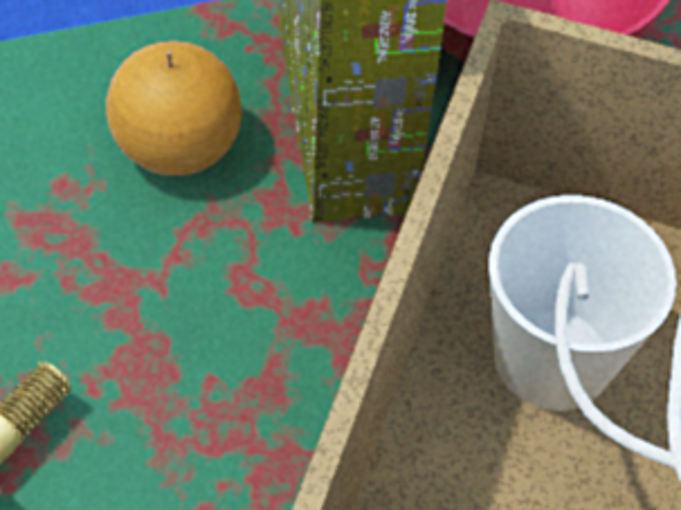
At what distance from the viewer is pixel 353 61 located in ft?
2.000

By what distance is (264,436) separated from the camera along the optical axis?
2.089ft

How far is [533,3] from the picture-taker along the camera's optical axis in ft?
2.637

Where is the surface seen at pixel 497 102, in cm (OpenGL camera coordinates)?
(8.1, 7.8, -68.2)

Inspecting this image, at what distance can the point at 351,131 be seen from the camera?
650 millimetres

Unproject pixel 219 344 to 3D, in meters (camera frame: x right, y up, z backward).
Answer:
(-0.061, -0.045, -0.665)

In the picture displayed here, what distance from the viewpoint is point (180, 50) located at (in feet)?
2.265

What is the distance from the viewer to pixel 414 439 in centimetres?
63.6

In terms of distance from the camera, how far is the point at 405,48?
60.7cm

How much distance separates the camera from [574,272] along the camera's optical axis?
0.591 metres

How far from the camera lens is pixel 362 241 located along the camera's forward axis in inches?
27.72

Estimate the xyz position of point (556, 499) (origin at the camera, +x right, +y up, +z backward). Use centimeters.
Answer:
(10.1, -11.5, -62.0)
